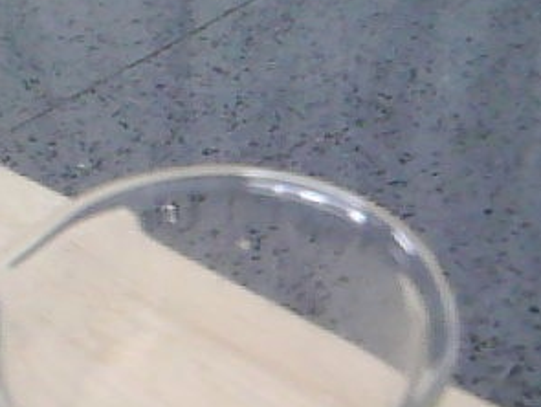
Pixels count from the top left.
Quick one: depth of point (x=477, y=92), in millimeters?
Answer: 292 millimeters
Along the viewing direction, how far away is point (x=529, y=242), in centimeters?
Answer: 22.8 centimeters
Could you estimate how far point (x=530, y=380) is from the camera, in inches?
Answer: 7.5 inches
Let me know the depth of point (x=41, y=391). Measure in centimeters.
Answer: 16.0 centimeters
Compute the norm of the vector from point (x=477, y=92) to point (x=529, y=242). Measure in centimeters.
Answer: 7.8 centimeters
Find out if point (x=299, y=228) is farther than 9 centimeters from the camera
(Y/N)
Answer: Y
